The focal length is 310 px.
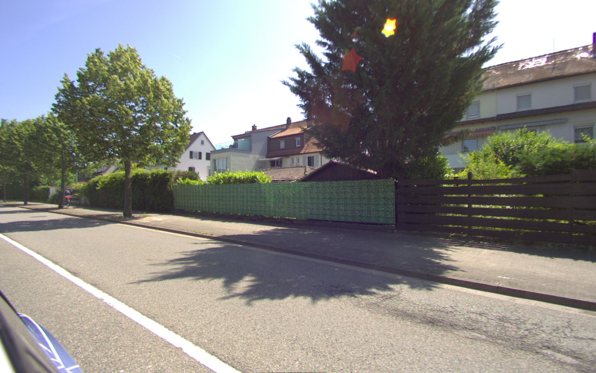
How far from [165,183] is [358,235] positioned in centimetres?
1376

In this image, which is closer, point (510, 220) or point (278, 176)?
point (510, 220)

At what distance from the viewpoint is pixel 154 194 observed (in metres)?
19.5

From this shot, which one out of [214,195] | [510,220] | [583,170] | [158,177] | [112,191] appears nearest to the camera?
[583,170]

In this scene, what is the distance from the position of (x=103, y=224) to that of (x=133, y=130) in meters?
4.83

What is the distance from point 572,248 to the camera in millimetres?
6890

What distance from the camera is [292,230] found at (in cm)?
1090

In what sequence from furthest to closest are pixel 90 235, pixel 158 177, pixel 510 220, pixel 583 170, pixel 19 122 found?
pixel 19 122 → pixel 158 177 → pixel 90 235 → pixel 510 220 → pixel 583 170

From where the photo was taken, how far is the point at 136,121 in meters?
15.3

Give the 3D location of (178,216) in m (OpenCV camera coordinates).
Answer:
(-6.47, 1.69, 17.44)

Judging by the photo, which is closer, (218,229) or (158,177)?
(218,229)

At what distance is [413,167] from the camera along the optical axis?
30.7ft

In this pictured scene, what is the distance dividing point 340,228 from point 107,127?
11845 mm

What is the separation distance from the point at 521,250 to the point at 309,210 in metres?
6.68

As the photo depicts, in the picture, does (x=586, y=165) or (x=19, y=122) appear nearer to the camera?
(x=586, y=165)

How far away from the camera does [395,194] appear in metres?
9.72

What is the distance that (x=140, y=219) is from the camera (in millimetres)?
15019

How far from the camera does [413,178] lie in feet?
30.9

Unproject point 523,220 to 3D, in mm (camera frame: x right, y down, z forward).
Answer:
(5635, 836, 7581)

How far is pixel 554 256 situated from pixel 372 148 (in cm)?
470

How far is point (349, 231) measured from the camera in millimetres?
10466

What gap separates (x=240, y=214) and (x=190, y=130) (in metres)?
6.00

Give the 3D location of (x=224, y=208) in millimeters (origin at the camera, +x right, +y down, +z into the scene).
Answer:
(-3451, 1093, 15467)
